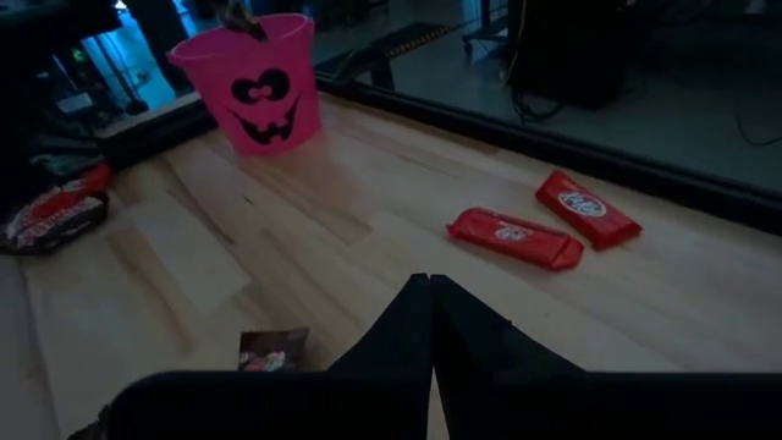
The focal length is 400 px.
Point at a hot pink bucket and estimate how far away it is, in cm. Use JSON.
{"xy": [251, 77], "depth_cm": 39.2}
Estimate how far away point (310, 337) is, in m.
0.250
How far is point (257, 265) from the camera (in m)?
0.310
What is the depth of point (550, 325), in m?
0.230
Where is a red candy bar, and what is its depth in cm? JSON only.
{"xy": [519, 238], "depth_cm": 27.4}
